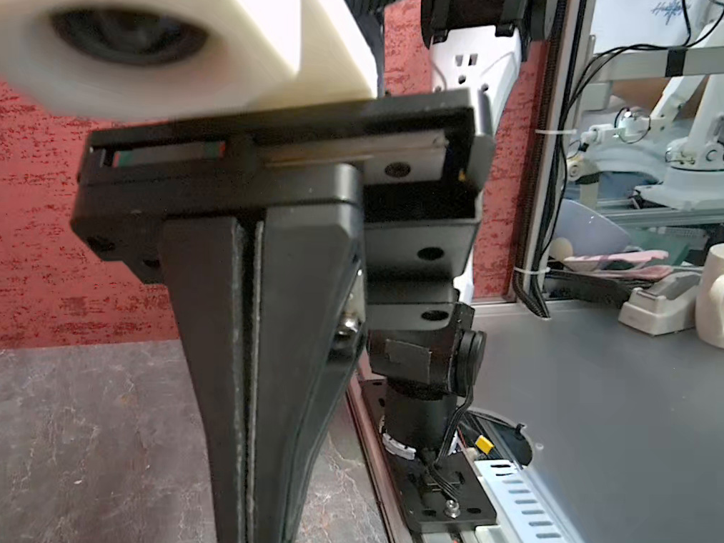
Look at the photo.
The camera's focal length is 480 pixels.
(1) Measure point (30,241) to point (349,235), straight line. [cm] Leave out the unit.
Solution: 70.9
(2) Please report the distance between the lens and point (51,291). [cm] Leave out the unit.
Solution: 65.2
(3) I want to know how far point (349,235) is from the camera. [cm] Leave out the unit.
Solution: 10.4
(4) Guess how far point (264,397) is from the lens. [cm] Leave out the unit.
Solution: 9.9
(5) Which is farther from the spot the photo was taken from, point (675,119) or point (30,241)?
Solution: point (675,119)
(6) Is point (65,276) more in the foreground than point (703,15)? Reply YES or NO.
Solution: YES.
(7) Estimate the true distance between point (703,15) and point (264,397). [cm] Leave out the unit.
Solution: 86.2
